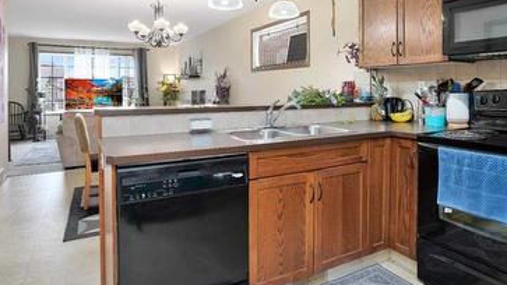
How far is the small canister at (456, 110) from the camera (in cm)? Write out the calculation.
Edge pixels: (458, 92), (458, 127)
True span: about 23.0 cm
Span in the image = 127 - 92 = 35 px
Focal length: about 350 px
Distance from the camera = focal length * true span / span in the image = 350 * 23.0 / 35 = 230.0 cm
